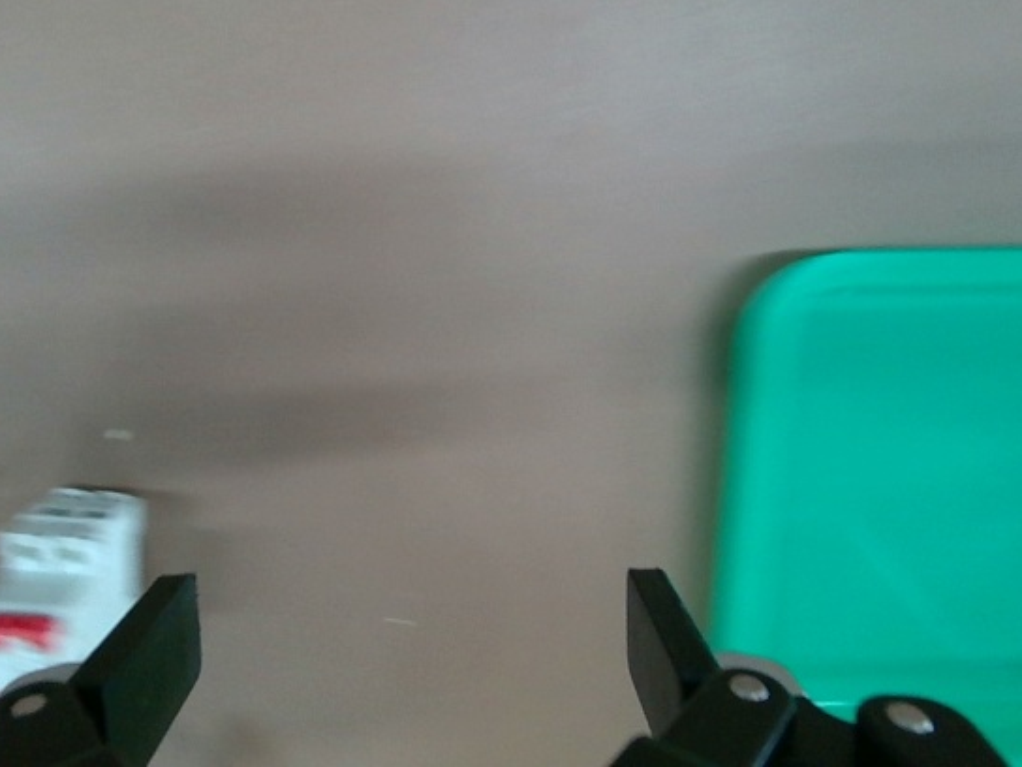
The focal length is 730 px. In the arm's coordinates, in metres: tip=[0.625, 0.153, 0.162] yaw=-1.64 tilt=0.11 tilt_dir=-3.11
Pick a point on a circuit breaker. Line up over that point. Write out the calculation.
Circuit breaker: at (53, 591)
Spot straight below the gripper: (428, 373)
Gap right in the picture ≈ -0.148 m
Gap up in the picture ≈ -0.070 m
Picture right, in the arm's axes = (cos(yaw), sin(yaw)) = (cos(-1.64), sin(-1.64)) = (-0.069, -0.998)
Picture up, in the arm's axes = (-sin(yaw), cos(yaw)) = (0.998, -0.069)
Move = gap right × picture right + gap up × picture up = -0.148 × (-0.069, -0.998) + (-0.070) × (0.998, -0.069) = (-0.060, 0.153) m
Target = tip + move = (0.625, 0.153) + (-0.060, 0.153) = (0.565, 0.306) m
Distance to move = √((-0.060)² + 0.153²) = 0.164 m
Lined up already (within 0.02 m)? 0.164 ≥ 0.02, so no
